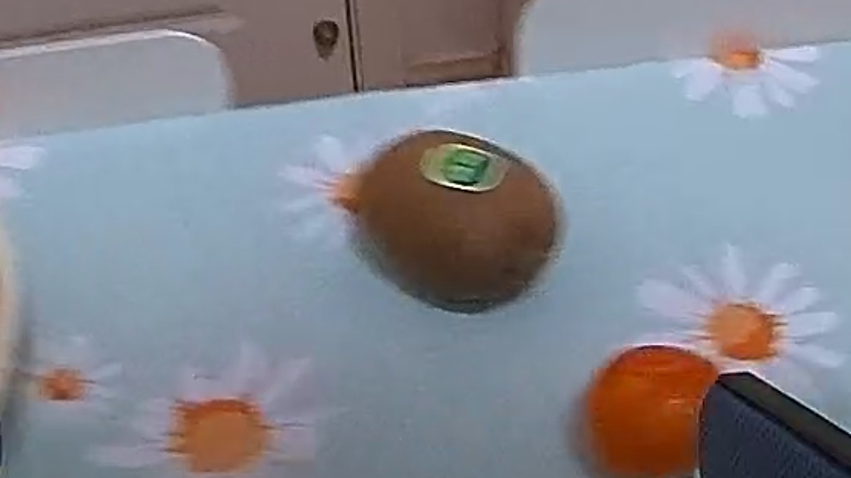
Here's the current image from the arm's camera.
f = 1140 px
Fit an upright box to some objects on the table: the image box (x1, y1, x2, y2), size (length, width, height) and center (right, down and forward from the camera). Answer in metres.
- brown kiwi: [353, 130, 561, 310], [0.057, 0.040, 0.036], [0.007, -0.001, 0.337] m

